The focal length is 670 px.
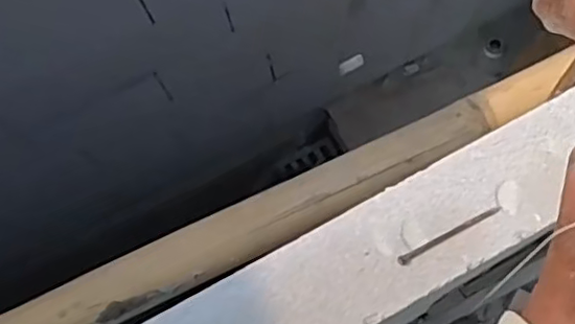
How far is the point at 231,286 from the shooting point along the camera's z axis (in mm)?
438

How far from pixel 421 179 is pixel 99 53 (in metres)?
1.407

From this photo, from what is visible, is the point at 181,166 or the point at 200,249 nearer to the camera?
the point at 200,249

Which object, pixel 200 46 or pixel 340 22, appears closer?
pixel 200 46

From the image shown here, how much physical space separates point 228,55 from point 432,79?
1078 mm

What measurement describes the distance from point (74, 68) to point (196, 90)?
1.296 ft

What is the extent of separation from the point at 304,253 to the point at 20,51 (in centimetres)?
129.9

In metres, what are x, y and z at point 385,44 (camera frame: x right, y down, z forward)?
(0.348, -0.417, 2.362)

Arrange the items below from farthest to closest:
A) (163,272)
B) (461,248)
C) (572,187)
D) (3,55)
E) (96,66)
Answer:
(96,66)
(3,55)
(163,272)
(461,248)
(572,187)

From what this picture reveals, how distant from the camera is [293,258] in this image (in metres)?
0.437

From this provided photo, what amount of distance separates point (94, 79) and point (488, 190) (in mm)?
1520

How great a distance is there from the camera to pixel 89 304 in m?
0.751

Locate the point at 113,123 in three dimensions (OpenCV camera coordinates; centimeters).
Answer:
(-50.7, -11.0, 202.9)

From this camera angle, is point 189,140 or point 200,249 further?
point 189,140

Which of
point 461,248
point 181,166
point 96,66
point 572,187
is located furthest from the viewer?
point 181,166

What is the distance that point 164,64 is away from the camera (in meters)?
1.857

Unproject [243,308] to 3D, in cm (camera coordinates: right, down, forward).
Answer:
(-2.9, 9.5, 43.2)

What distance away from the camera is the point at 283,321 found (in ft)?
1.400

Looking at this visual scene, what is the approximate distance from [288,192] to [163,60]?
1165mm

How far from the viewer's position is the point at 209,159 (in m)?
2.372

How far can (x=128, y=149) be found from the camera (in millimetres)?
2177

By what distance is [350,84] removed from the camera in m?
2.524

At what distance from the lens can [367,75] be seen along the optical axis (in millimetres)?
2558
